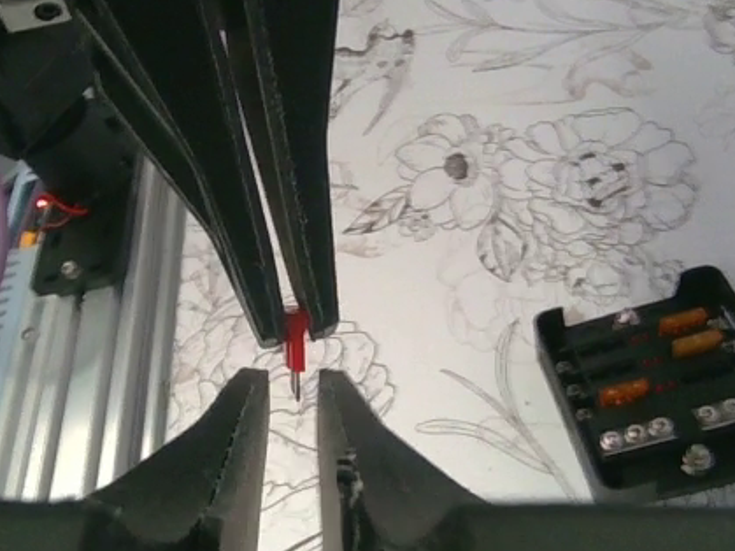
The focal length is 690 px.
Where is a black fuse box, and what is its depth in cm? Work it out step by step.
Location: (677, 400)
Edges: (654, 302), (708, 489)
Size in the image = sqrt((708 - 654)**2 + (489 - 302)**2) = 195 px
Real size ~ 8.7 cm
Distance from the camera = focal length * real size / size in the image = 690 * 8.7 / 195 = 30.8 cm
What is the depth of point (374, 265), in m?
0.409
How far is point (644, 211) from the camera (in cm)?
37.3
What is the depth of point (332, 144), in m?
0.478
